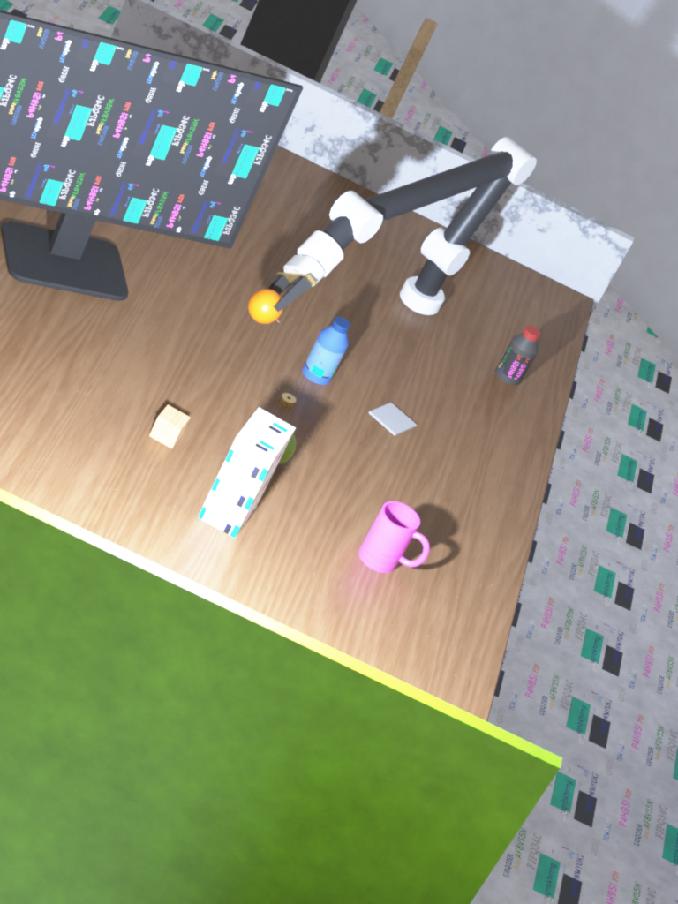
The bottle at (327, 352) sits three hundred eighty-eight centimetres from the camera.
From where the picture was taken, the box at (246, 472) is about three hundred forty-three centimetres away.
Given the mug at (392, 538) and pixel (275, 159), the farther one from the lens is pixel (275, 159).
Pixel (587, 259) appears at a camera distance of four hundred fifty-three centimetres.
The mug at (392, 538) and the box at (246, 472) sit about twenty-seven centimetres from each other.
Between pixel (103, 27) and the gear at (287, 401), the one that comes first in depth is the gear at (287, 401).
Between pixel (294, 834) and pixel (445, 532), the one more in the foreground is pixel (294, 834).
